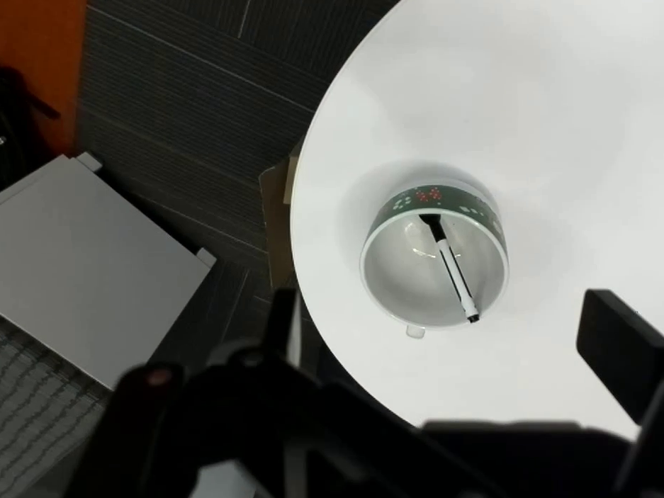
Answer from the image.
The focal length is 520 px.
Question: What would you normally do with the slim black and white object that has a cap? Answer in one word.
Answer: Writing

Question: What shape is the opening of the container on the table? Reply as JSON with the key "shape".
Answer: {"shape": "round"}

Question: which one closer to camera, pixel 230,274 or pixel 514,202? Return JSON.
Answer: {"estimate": "pixel 514,202"}

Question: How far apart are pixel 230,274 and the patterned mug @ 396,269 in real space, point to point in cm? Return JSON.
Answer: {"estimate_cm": 112.1}

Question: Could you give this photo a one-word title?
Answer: Tabletop

